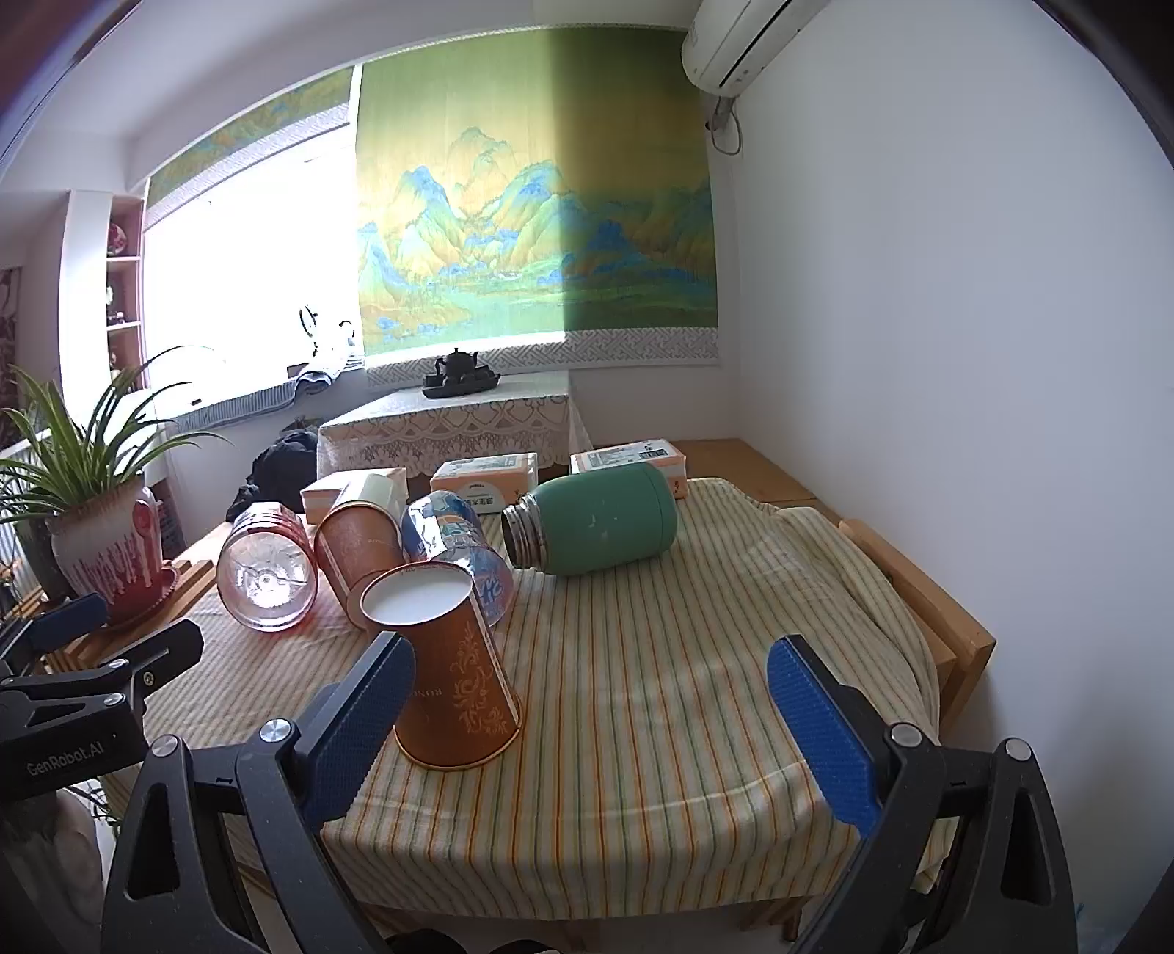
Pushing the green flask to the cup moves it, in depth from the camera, closer
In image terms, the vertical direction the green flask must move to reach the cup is down.
